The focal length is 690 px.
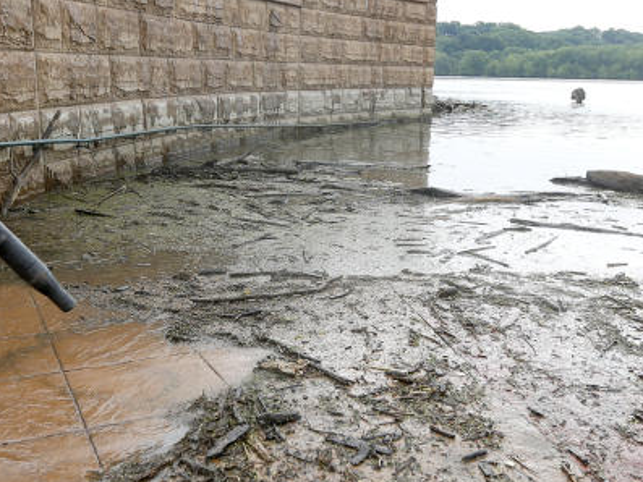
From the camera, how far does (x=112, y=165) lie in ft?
29.1

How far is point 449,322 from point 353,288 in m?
0.78

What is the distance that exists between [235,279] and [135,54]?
5.77 meters

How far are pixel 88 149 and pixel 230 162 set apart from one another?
2597 millimetres

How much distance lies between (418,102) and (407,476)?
20.8 meters

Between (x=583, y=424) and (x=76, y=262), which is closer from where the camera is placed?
(x=583, y=424)

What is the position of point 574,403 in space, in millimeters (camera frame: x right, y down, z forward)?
(1080, 700, 2918)

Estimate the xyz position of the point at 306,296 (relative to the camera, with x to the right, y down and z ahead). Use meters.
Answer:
(-0.09, 0.35, 4.27)

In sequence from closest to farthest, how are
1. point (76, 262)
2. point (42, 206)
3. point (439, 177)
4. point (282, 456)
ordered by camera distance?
point (282, 456) → point (76, 262) → point (42, 206) → point (439, 177)

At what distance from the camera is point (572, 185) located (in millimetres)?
9281

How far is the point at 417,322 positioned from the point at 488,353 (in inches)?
20.7

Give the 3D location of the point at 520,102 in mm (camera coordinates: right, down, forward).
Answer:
(9951, -6857, 34705)

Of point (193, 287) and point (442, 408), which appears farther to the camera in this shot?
point (193, 287)

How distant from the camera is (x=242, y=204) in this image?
7225 mm

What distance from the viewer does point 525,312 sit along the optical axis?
4.06 m

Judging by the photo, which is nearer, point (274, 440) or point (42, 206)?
point (274, 440)

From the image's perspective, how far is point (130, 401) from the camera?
9.39ft

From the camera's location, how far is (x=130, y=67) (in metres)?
9.19

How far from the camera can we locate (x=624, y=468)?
2432 mm

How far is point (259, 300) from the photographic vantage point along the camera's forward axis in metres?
4.20

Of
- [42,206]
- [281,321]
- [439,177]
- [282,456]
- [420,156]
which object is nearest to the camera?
[282,456]

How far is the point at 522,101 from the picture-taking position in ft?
121

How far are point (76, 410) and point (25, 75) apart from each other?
17.0 ft
